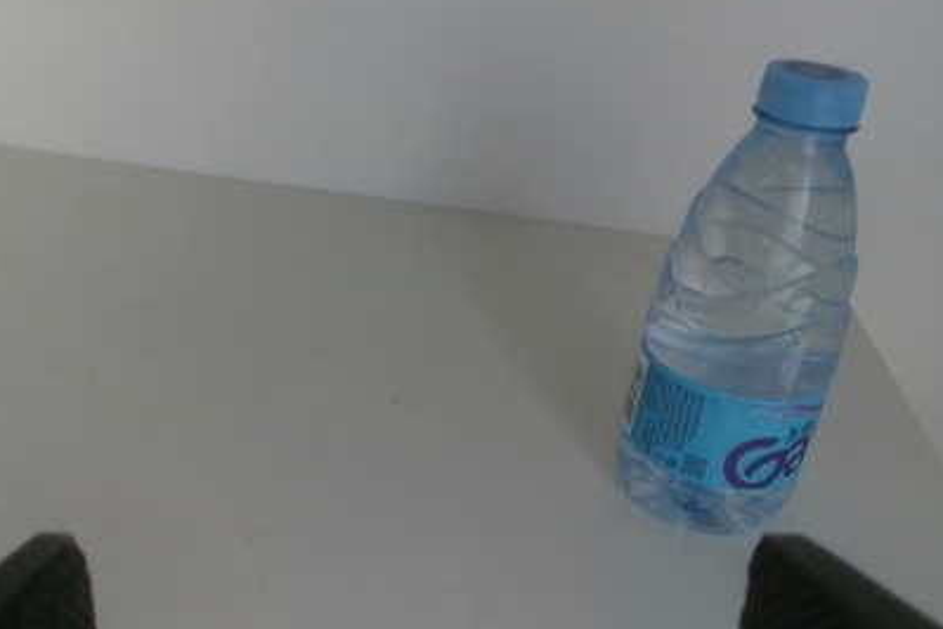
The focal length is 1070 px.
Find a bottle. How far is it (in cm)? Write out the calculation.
Location: (748, 322)
Edge pixels: (683, 526), (827, 66)
Span in the image = √((827 - 683)² + (526 - 66)²) = 482 px
Real span ≈ 16.3 cm
Distance from the camera = focal length · real span / span in the image = 1070 · 16.3 / 482 = 36.2 cm
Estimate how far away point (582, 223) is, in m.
0.645
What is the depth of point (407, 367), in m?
0.476
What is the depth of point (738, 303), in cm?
34.6
